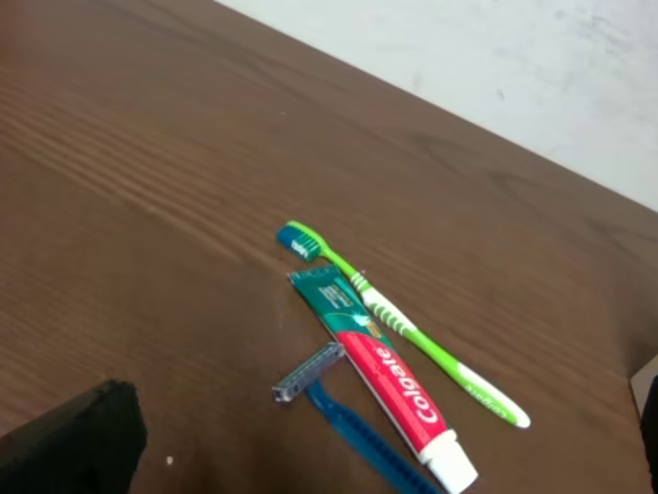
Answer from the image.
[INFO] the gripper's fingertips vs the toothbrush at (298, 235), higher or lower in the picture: lower
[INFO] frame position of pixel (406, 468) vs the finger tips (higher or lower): lower
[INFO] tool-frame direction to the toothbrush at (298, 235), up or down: down
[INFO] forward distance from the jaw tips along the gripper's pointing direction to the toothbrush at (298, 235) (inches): 8.8
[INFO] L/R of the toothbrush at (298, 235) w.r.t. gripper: left
